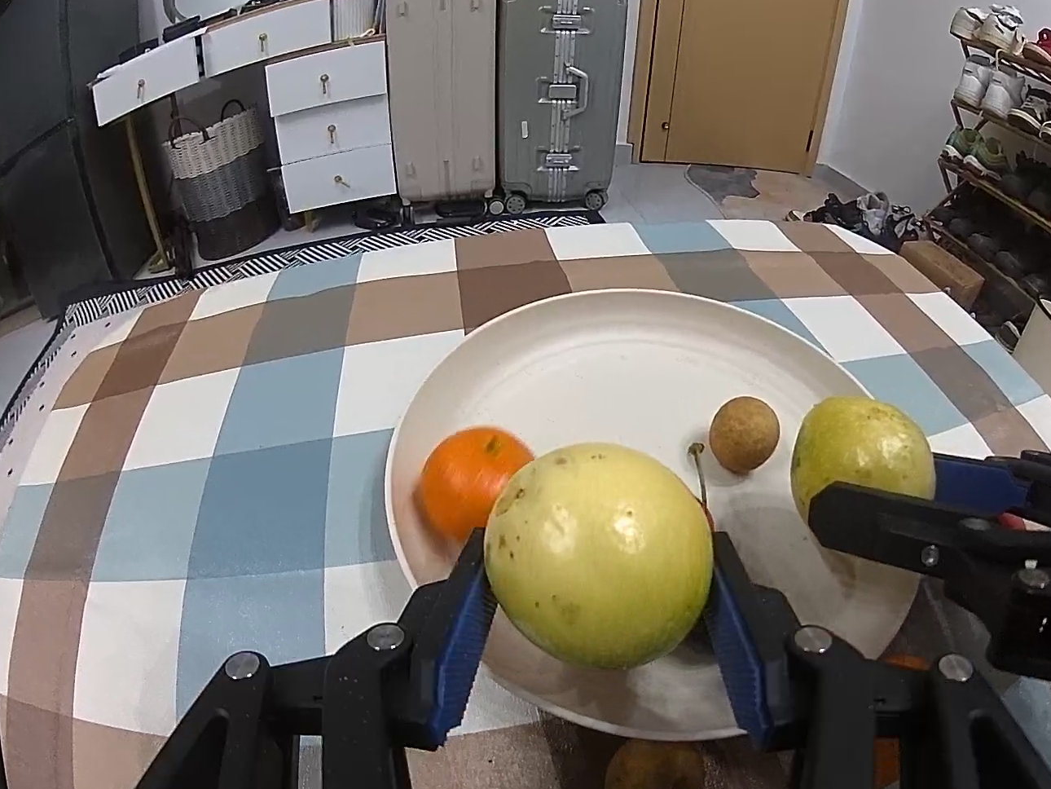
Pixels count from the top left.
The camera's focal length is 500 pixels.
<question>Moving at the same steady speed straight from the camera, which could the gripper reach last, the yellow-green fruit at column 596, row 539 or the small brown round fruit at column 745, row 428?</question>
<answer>the small brown round fruit</answer>
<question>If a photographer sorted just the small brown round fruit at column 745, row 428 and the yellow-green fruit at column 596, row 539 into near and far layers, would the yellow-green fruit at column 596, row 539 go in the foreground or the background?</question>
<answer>the foreground</answer>
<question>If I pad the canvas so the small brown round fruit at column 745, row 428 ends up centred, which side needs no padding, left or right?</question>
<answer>left</answer>
